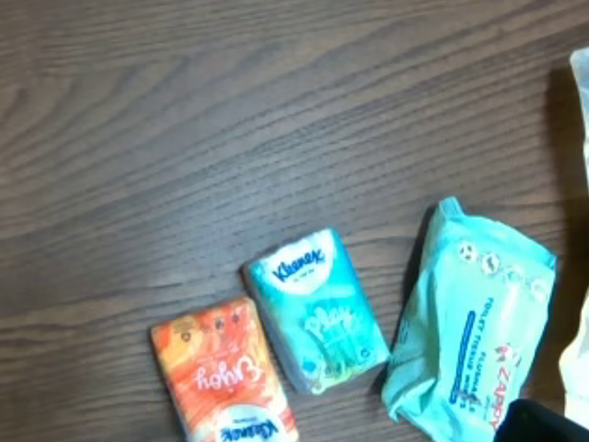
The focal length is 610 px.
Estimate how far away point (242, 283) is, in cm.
33.0
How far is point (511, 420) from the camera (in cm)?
9.2
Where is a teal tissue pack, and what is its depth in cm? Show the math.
Pixel: (303, 281)
Opposite edges: (287, 244), (345, 380)
Size in the image = sqrt((345 - 287)^2 + (380 - 244)^2) = 148 px
Physical size ≈ 7.3 cm
Depth = focal length * physical size / size in the image = 610 * 7.3 / 148 = 30.1 cm
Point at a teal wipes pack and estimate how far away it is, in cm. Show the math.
Pixel: (477, 309)
Opposite edges: (430, 437), (504, 225)
Size in the image = sqrt((504 - 430)^2 + (437 - 225)^2) = 225 px
Physical size ≈ 11.9 cm
Depth = focal length * physical size / size in the image = 610 * 11.9 / 225 = 32.3 cm
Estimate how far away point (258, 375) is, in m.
0.291
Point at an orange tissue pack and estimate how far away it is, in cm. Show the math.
Pixel: (212, 347)
Opposite edges: (175, 403), (274, 369)
Size in the image = sqrt((274 - 175)^2 + (403 - 369)^2) = 105 px
Physical size ≈ 5.0 cm
Depth = focal length * physical size / size in the image = 610 * 5.0 / 105 = 29.0 cm
